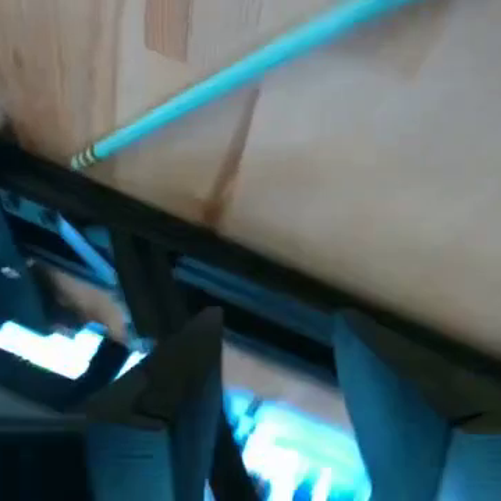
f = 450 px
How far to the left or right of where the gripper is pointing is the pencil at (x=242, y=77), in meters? About 0.011 m left, I think.
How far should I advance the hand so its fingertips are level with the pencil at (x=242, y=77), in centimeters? About 6.8 cm.
